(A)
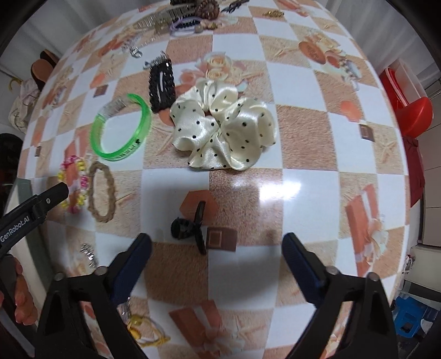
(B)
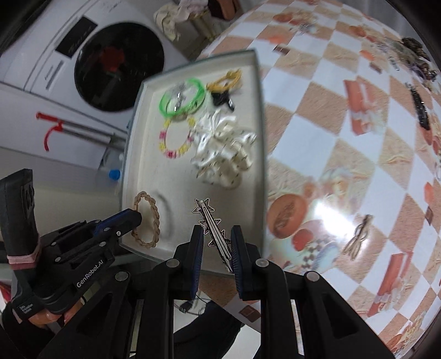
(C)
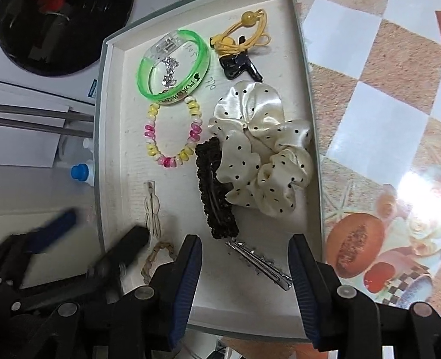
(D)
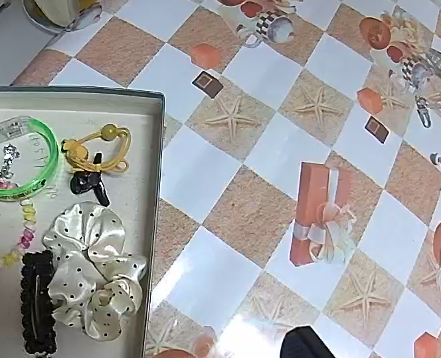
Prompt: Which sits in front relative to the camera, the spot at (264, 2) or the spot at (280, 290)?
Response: The spot at (280, 290)

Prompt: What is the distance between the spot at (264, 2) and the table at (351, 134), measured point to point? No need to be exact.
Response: 172 mm

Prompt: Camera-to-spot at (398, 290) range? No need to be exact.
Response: 346 mm

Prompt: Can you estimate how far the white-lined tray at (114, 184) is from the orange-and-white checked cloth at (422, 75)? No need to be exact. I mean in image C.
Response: 307 mm

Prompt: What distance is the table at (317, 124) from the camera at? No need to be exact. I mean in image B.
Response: 171 mm

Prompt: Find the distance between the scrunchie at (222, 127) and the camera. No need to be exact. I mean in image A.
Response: 104 mm

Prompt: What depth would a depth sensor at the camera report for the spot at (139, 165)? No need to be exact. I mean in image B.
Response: 267 mm

